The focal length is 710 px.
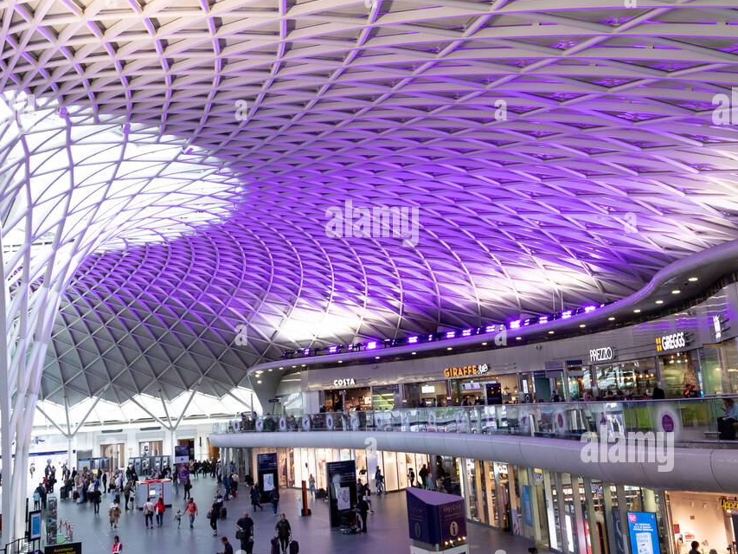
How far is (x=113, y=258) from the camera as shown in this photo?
66644mm

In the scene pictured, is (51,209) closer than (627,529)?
No

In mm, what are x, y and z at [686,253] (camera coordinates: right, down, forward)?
(17547, -1322, 38939)

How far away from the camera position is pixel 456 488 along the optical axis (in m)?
40.1

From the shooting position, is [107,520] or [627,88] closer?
[627,88]

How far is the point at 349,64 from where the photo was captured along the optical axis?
22.9 m

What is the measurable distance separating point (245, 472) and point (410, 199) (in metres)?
39.7

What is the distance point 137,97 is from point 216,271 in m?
42.2

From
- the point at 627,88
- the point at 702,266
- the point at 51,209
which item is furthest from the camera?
the point at 51,209

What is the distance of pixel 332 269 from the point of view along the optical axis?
64701mm

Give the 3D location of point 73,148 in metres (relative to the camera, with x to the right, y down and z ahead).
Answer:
(-13.96, -6.07, 33.27)

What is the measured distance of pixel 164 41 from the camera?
2233cm

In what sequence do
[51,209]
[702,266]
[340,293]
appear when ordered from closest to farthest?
[702,266] → [51,209] → [340,293]

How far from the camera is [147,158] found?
35787mm

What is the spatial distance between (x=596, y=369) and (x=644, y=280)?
26.7 ft

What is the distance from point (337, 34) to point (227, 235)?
3751 centimetres

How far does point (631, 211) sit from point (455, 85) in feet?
51.5

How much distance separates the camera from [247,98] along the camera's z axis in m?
27.3

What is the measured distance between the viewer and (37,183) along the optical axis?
37614mm

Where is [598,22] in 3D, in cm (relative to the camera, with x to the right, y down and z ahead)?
(622, -691, 1900)

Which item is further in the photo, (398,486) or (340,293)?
(340,293)

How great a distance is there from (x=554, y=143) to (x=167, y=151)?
62.1 feet

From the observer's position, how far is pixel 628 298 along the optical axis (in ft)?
132
